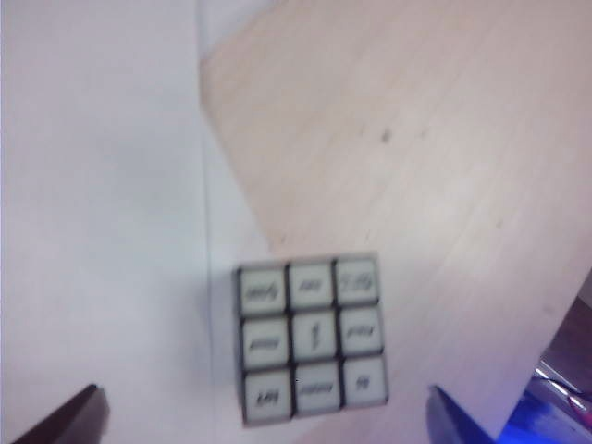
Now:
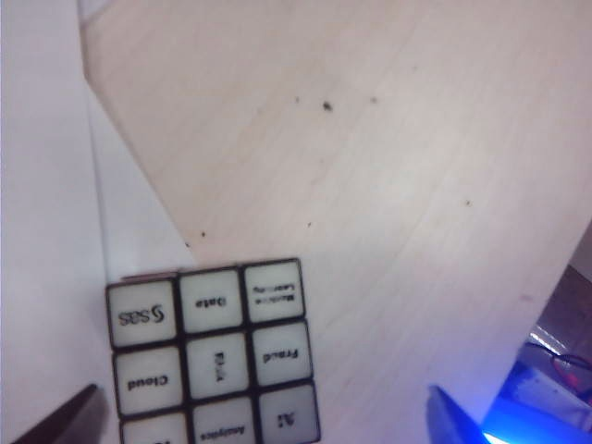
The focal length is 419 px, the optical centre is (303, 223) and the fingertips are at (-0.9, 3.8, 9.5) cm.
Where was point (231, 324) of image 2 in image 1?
[325, 303]
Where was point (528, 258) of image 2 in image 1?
[549, 275]
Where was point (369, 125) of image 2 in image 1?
[419, 155]
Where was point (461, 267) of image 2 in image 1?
[492, 280]
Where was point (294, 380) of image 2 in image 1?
[369, 352]
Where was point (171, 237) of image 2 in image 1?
[258, 241]
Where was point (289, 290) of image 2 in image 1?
[367, 281]
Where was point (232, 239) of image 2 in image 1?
[306, 243]
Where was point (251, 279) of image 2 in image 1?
[340, 270]
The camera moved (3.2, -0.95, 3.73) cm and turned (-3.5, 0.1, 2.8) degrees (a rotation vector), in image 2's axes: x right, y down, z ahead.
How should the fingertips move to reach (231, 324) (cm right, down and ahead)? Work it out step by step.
In image 1: (325, 303)
Lens distortion: small
With the camera's turn undone = (325, 303) rotated by (3.5, -0.1, -2.8) degrees = (327, 276)
Shift in x = 327 − 231 = 96 px
Pixels from centre = 327 − 303 = 24 px
Depth = (focal length × move right − pixels from centre × move ahead) / shift = (419 × 3.2 − 24 × 3.73) / 96 = (1340.8 − 89.52) / 96 = 1251.28 / 96 = 13.0 cm
Right of the camera = (x − centre x) × depth / focal length = (231 − 303) × 13.0 / 419 = -2.2 cm
Down from the camera = (y − centre y) × depth / focal length = (324 − 223) × 13.0 / 419 = 3.1 cm
Offset = (right, down, depth) − fingertips = (-2.2, 3.1, 13.0) − (-0.9, 3.8, 9.5) = (-1.3, -0.7, 3.5) cm
Between the fingers? no
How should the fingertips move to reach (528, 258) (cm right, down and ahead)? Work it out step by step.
In image 1: (549, 275)
Lens distortion: small
With the camera's turn undone = (549, 275) rotated by (3.5, -0.1, -2.8) degrees = (548, 237)
Shift in y = 237 − 258 = -21 px
Pixels from centre = 237 − 223 = 14 px
Depth = (focal length × move down − pixels from centre × move ahead) / shift = (419 × (-0.95) − 14 × 3.73) / (-21) = (-398.05 − 52.22) / (-21) = -450.27 / (-21) = 21.4 cm
Right of the camera = (x − centre x) × depth / focal length = (528 − 303) × 21.4 / 419 = 11.5 cm
Down from the camera = (y − centre y) × depth / focal length = (258 − 223) × 21.4 / 419 = 1.8 cm
Offset = (right, down, depth) − fingertips = (11.5, 1.8, 21.4) − (-0.9, 3.8, 9.5) = (12.4, -2.0, 11.9) cm
Between the fingers? no
